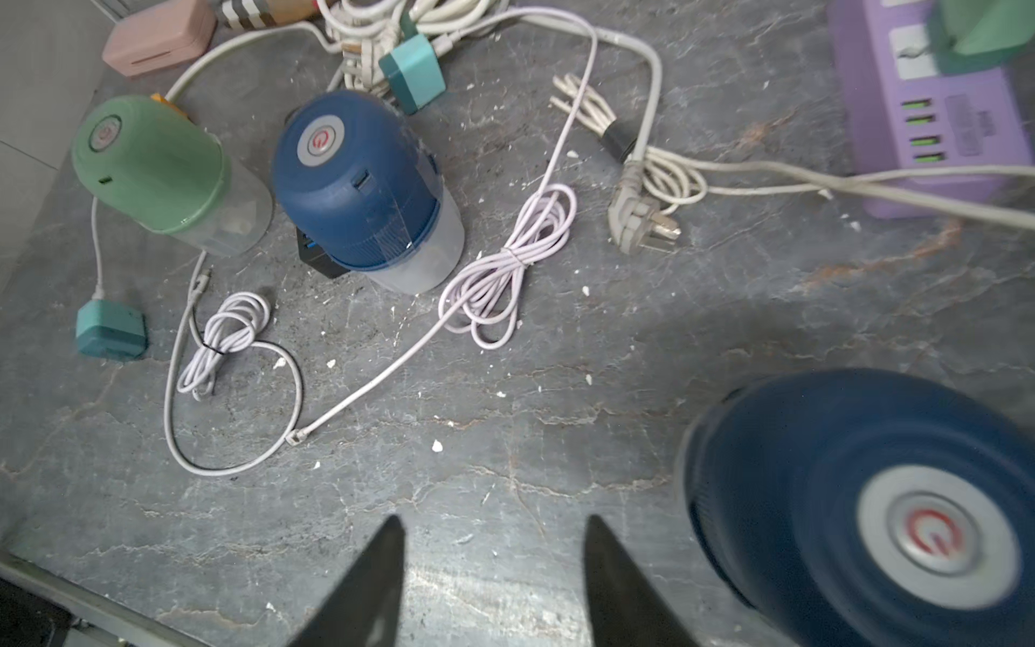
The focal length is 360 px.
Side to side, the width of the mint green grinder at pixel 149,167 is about 3 inches.
